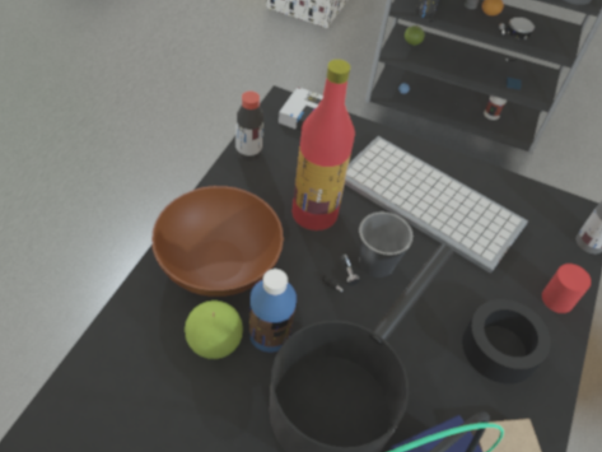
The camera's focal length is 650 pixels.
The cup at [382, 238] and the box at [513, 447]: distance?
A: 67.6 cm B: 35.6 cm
B
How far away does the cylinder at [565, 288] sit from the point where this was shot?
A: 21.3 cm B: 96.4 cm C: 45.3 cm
B
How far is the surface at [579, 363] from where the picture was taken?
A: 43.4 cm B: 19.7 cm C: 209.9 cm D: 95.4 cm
D
